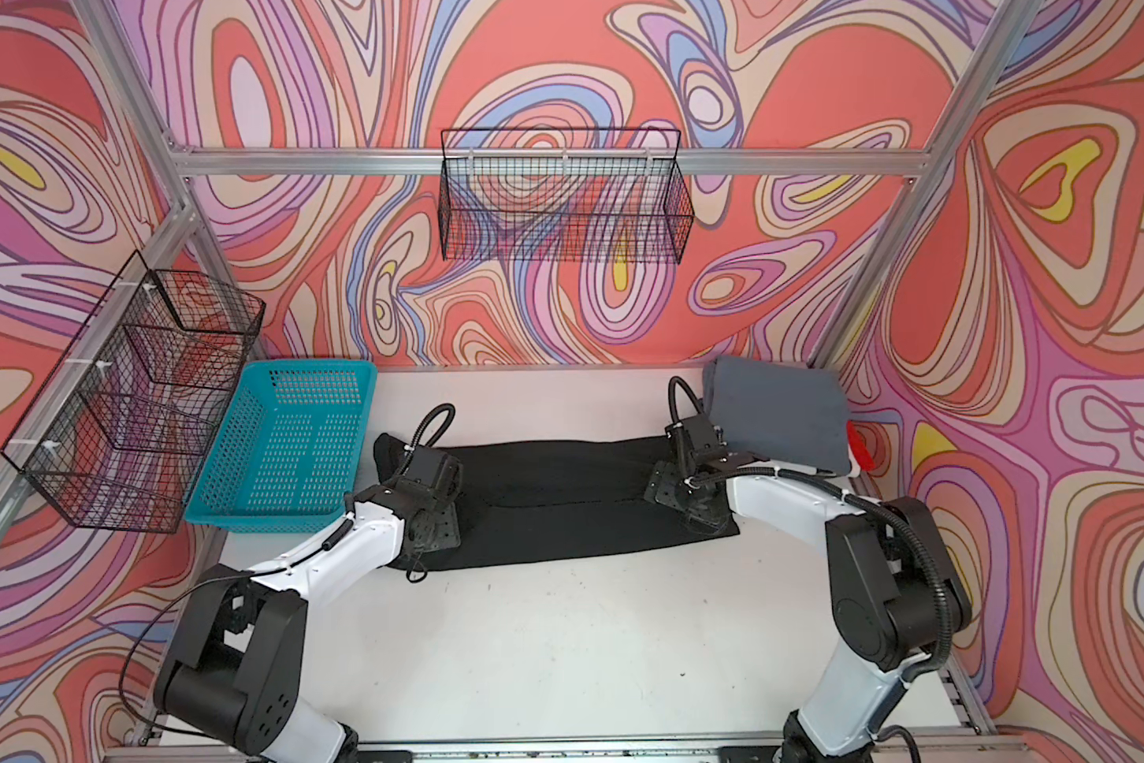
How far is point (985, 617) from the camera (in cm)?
84.1
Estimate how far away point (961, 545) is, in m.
0.879
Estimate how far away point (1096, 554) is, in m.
0.671
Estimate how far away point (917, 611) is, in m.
0.493
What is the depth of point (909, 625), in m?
0.487
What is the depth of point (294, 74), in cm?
85.7
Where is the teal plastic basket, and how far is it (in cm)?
(281, 445), 111.2 cm
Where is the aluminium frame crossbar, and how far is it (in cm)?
(184, 160), 91.1 cm
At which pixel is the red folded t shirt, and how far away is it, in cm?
(864, 455), 106.8 cm
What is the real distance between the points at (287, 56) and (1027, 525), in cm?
120.7
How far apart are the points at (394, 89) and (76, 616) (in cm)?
84.9
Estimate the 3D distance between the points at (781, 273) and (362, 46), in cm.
83.6
